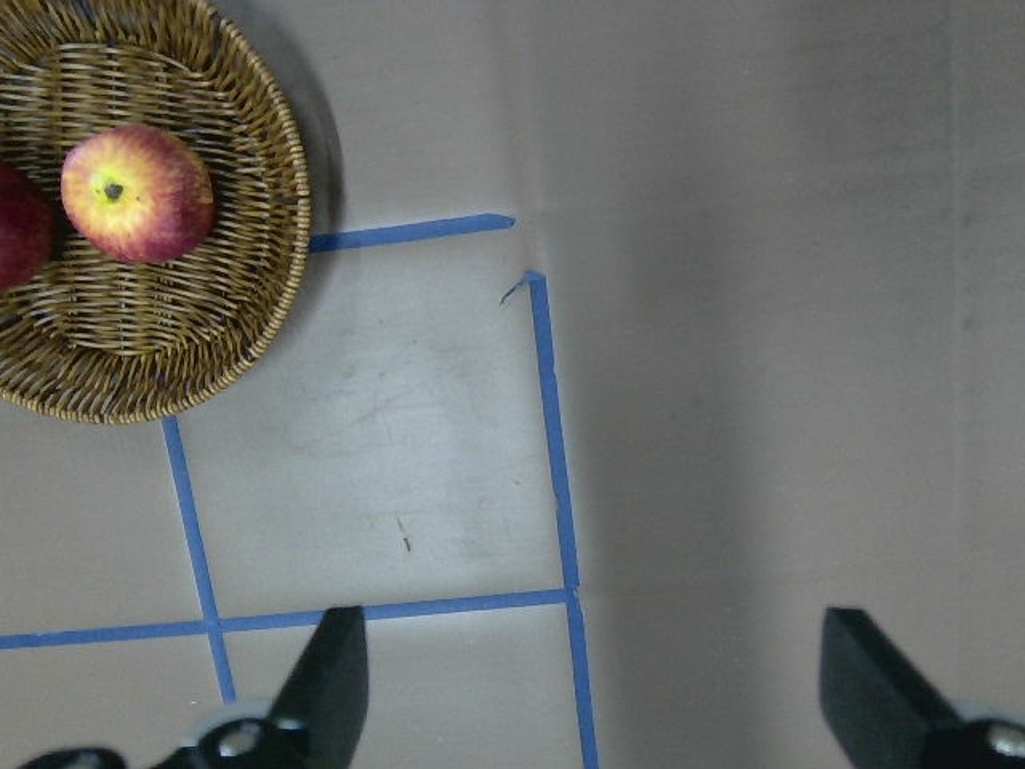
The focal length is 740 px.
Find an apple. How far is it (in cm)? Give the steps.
Location: (136, 193)
Edge pixels: (69, 218), (207, 172)
Apparent size = sqrt((207 - 69)**2 + (218 - 172)**2) = 145 px
Actual size ~ 6.7 cm
Depth = focal length * actual size / apparent size = 740 * 6.7 / 145 = 34.2 cm
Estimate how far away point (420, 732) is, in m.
0.464
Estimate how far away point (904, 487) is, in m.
0.421
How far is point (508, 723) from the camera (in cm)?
46.1
